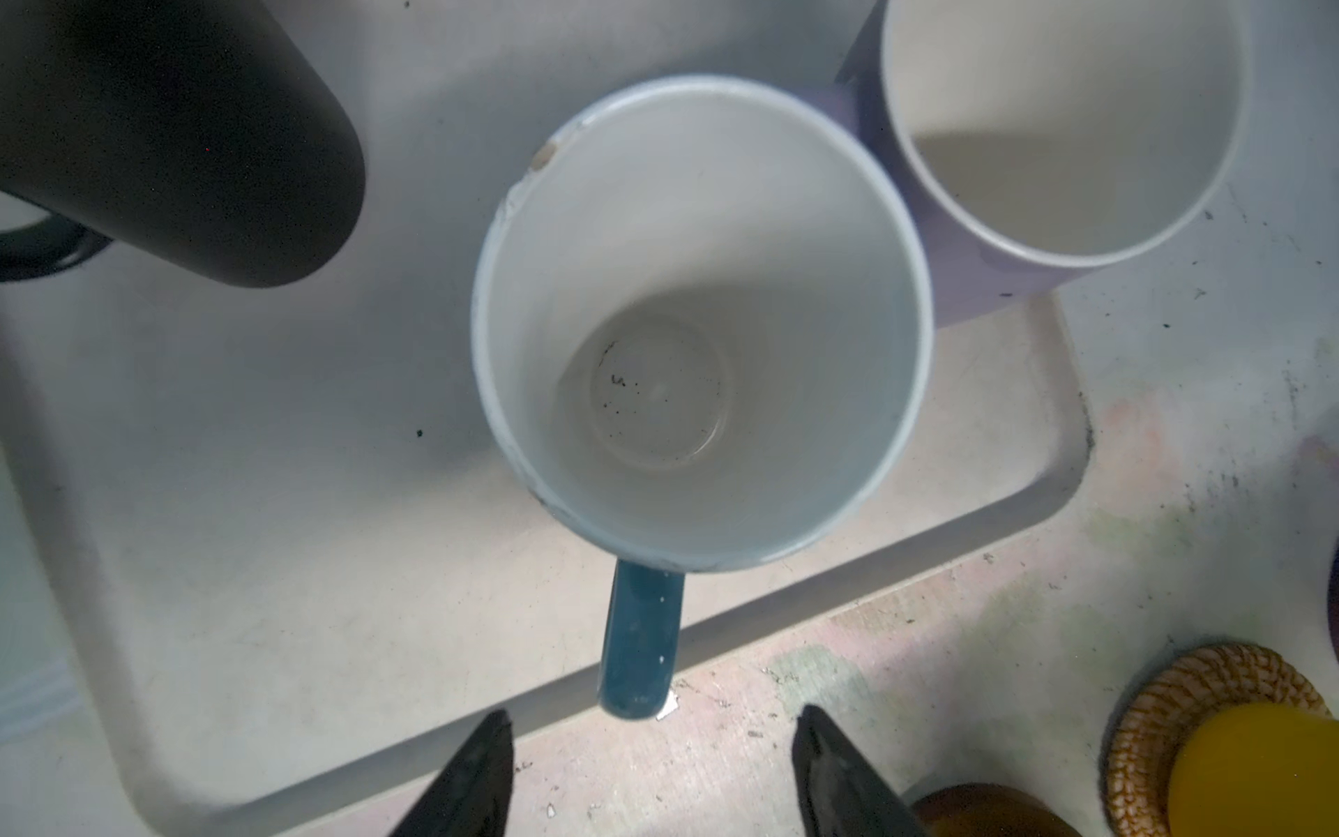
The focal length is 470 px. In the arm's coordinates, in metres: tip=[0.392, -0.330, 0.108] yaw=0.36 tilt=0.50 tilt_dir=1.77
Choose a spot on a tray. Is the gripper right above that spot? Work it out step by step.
Tray: pixel (254, 579)
Spot straight below the gripper: (628, 597)
Gap right in the image ≈ -0.138 m
Gap up in the image ≈ 0.010 m
Image right, in the arm's axes = (cos(yaw), sin(yaw)) = (cos(0.36), sin(0.36)) = (0.936, 0.352)
Image up, in the arm's axes = (-sin(yaw), cos(yaw)) = (-0.352, 0.936)
Move = gap right × image right + gap up × image up = -0.138 × (0.936, 0.352) + 0.010 × (-0.352, 0.936) = (-0.133, -0.039) m
Target = tip + move = (0.392, -0.330) + (-0.133, -0.039) = (0.259, -0.369) m
Length of the move = √((-0.133)² + (-0.039)²) = 0.139 m
Lined up (within 0.02 m)? 0.139 ≥ 0.02, so no
